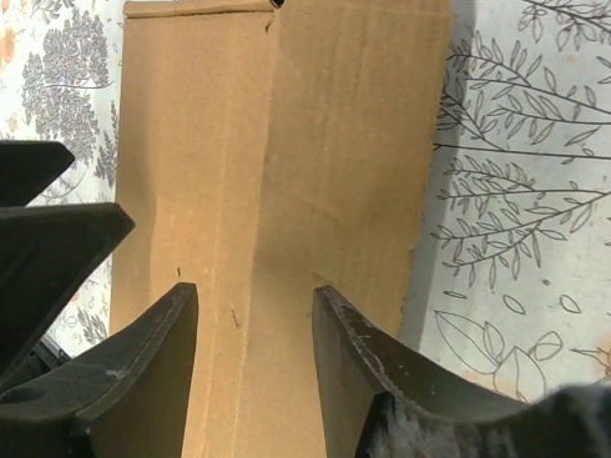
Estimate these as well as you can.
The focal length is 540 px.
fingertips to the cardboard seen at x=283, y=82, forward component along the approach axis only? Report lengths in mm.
50 millimeters
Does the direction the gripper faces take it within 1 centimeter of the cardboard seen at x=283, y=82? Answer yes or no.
no
